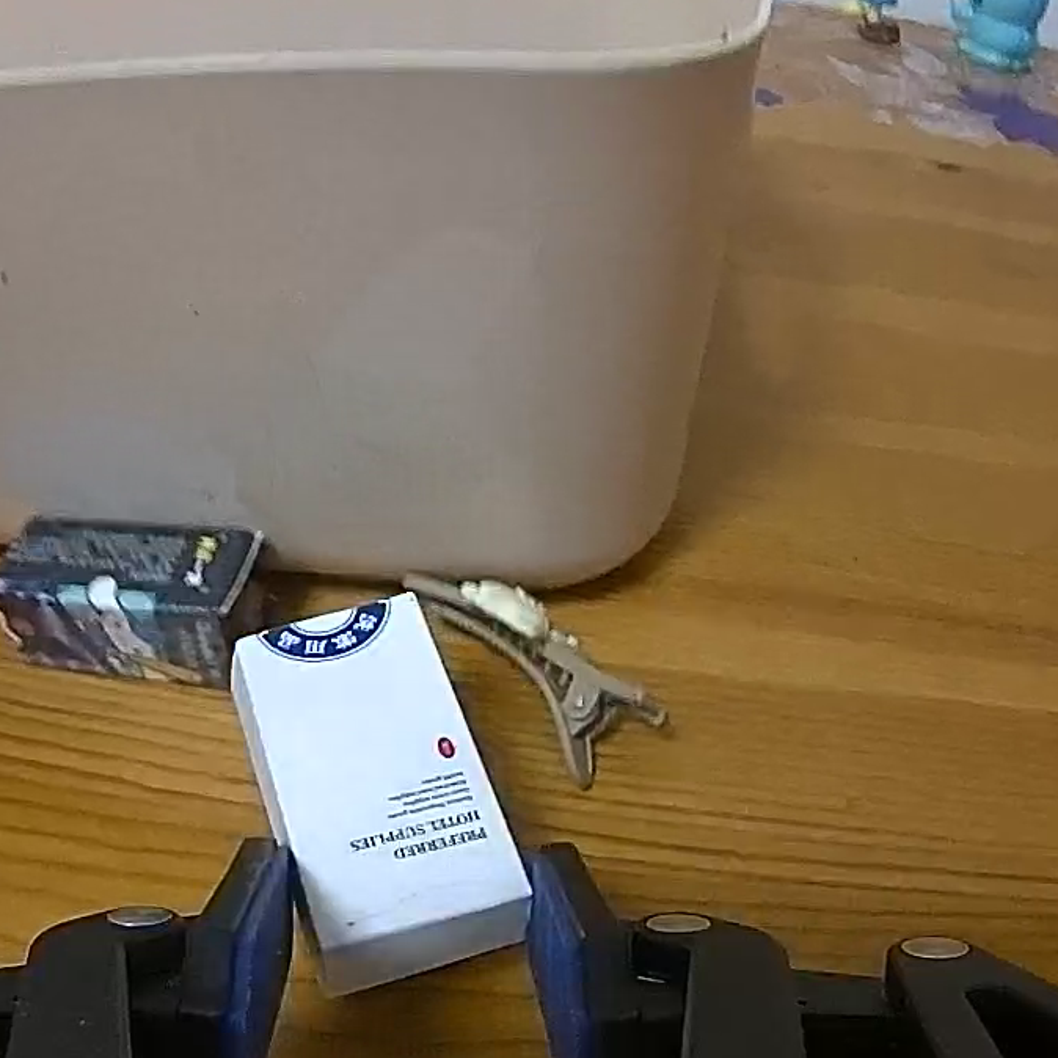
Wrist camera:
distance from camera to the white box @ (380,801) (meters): 0.150
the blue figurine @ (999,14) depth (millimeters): 497
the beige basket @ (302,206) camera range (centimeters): 17.2
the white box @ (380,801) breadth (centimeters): 2.9
